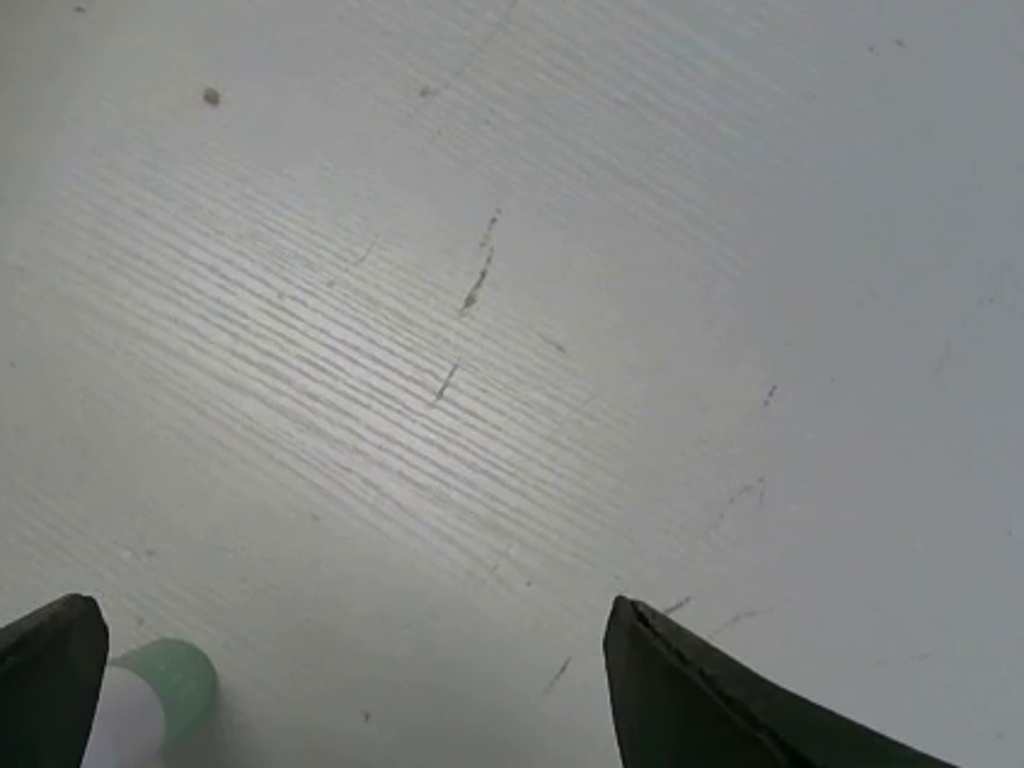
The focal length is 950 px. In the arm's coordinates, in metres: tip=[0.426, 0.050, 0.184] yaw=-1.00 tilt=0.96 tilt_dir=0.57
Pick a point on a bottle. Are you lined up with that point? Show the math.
Bottle: pixel (156, 694)
Spot straight below the gripper: (373, 601)
Error right in the picture ≈ -0.056 m
Error up in the picture ≈ -0.024 m
Picture right, in the arm's axes = (cos(yaw), sin(yaw)) = (cos(-1.00), sin(-1.00)) = (0.540, -0.841)
Picture up, in the arm's axes = (-sin(yaw), cos(yaw)) = (0.841, 0.540)
Move = error right × picture right + error up × picture up = -0.056 × (0.540, -0.841) + (-0.024) × (0.841, 0.540) = (-0.050, 0.034) m
New position = tip + move = (0.426, 0.050) + (-0.050, 0.034) = (0.376, 0.084) m
Length of the move = √((-0.050)² + 0.034²) = 0.060 m
Lined up (within 0.02 m)? 0.060 ≥ 0.02, so no
